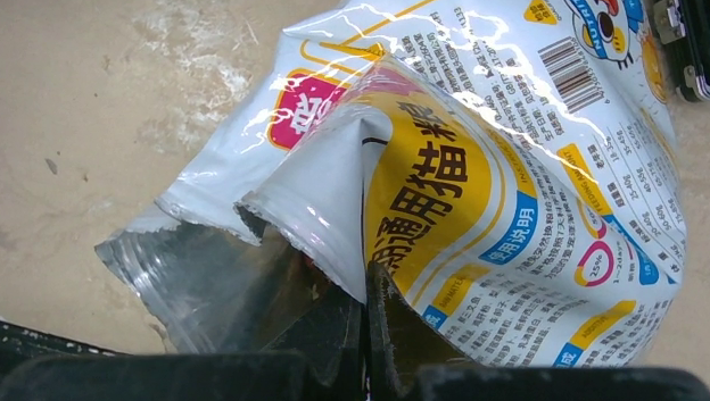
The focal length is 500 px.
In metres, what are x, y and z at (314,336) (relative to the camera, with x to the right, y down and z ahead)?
(-0.007, 0.025, 0.090)

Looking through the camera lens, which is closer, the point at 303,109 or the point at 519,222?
the point at 519,222

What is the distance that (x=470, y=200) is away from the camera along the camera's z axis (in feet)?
0.510

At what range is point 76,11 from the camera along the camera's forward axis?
0.390m

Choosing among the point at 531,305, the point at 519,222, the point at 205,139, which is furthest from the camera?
the point at 205,139

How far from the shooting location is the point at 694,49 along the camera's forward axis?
1.024ft

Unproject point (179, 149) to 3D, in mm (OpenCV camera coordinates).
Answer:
(-138, -40, 393)

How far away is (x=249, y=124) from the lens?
0.207 m

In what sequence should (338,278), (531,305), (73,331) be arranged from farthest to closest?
(73,331) → (531,305) → (338,278)

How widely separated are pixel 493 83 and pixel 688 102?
0.241 meters

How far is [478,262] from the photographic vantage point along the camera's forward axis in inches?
6.75

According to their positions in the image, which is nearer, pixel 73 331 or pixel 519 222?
pixel 519 222

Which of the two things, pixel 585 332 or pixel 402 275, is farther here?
pixel 585 332

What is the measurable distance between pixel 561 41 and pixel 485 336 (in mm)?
127

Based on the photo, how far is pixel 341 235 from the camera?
11.4 cm

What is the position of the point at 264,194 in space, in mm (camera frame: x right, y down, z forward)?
(-21, -1, 115)

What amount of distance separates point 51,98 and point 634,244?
1.378 feet

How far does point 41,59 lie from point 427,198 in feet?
1.248

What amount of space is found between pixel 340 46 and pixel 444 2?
0.155 feet

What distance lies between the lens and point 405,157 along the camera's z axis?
5.66 inches

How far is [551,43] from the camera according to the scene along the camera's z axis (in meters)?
0.205

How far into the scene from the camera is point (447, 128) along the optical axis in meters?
0.159

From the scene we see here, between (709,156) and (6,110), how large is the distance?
545 millimetres
